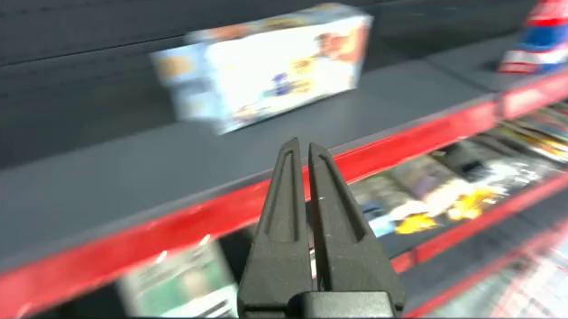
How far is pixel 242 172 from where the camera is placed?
0.31 m

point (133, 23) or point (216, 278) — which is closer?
point (133, 23)

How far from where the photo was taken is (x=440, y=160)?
779 millimetres

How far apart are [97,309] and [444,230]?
2.557 ft

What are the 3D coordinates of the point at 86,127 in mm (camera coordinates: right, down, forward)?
(-255, -41, 383)

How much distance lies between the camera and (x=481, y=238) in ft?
3.55

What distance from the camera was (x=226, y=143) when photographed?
0.35 metres

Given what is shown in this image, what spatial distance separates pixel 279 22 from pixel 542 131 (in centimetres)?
101.5

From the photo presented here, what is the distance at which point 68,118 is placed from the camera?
0.40 m

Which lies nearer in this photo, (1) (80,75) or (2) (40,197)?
(2) (40,197)

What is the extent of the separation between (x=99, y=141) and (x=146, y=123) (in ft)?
0.19

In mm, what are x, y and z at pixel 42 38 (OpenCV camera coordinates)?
(-320, -161, 396)

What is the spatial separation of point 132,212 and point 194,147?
0.332 ft

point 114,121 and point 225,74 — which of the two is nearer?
point 225,74

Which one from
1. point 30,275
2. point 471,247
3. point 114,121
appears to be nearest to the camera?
point 30,275

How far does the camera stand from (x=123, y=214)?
0.28 meters

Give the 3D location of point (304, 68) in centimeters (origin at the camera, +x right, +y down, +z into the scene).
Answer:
(2.5, -10.9, 35.8)

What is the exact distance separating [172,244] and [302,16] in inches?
12.11

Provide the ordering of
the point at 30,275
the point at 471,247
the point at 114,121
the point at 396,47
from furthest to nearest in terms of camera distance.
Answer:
the point at 471,247, the point at 396,47, the point at 114,121, the point at 30,275

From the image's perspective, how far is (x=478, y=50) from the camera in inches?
20.85

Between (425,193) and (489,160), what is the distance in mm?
198

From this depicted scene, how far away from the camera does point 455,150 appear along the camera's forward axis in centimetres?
78.9

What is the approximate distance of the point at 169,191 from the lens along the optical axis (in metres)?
0.30
